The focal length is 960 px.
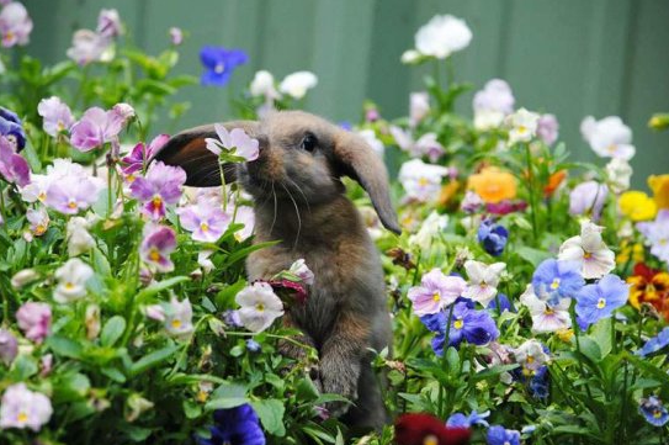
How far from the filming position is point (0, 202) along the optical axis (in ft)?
6.70

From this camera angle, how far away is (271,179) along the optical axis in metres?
2.27

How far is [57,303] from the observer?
175 cm

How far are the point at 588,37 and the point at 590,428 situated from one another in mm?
3184

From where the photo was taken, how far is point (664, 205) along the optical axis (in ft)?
10.9

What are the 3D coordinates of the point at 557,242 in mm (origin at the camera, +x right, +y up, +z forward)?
(718, -63, 3101)

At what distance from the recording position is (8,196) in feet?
6.92

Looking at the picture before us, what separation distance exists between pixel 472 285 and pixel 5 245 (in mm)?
1019

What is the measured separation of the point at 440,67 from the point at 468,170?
1.08 m

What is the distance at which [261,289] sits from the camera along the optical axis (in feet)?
6.19

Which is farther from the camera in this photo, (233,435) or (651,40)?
(651,40)

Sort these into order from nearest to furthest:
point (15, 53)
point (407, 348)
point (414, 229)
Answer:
point (407, 348) → point (414, 229) → point (15, 53)

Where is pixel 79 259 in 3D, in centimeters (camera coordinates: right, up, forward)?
(-47, -7, 177)

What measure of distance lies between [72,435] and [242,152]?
26.0 inches

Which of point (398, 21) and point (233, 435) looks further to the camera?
point (398, 21)

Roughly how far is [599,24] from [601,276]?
2.96 meters

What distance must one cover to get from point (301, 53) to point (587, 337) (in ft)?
9.73

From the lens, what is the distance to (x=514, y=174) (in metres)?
3.38

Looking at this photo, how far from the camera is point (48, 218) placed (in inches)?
80.7

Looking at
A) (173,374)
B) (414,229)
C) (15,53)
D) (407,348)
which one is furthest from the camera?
(15,53)

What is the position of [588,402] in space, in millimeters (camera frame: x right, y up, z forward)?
(537, -381, 2044)

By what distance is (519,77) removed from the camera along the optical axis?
4.87m

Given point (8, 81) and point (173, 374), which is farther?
point (8, 81)
